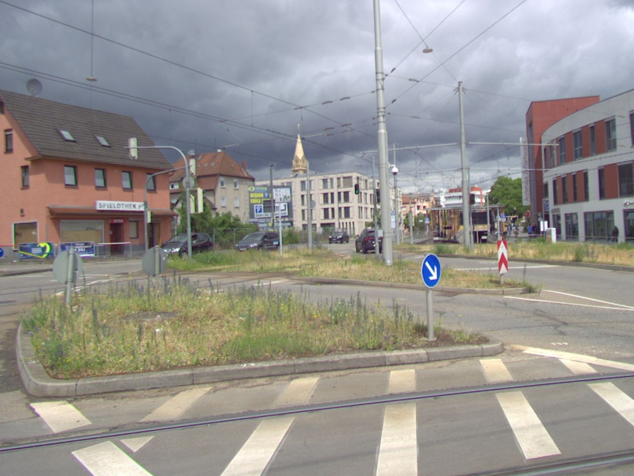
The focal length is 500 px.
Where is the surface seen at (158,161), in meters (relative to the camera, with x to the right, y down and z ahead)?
(-12.52, -5.97, 40.20)

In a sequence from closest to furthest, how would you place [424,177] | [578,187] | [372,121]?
[372,121] < [424,177] < [578,187]

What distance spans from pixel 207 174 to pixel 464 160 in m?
56.7

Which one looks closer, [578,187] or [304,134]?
[304,134]

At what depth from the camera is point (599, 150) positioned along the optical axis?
4236 cm

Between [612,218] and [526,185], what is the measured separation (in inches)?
880

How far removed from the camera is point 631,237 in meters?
39.8

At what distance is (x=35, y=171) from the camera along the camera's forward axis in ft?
106

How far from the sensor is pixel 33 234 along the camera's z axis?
32781 millimetres

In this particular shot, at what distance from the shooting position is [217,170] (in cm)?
8008

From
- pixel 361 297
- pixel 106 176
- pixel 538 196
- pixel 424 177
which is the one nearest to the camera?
pixel 361 297

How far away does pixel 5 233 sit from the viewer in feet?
113

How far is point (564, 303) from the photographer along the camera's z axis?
9.62 metres

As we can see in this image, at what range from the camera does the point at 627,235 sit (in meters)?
39.9

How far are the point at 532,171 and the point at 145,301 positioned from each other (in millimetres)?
62601

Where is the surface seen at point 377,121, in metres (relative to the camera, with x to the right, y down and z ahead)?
(2.18, -4.02, 17.34)

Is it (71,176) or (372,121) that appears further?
(71,176)

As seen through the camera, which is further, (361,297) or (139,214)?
(139,214)

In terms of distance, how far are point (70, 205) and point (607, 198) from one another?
4229cm

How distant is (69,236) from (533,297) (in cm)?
3090

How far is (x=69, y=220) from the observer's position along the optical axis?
33410 mm

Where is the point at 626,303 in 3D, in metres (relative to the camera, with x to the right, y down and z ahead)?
(6.30, 1.29, 9.71)

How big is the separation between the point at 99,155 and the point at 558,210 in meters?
43.7
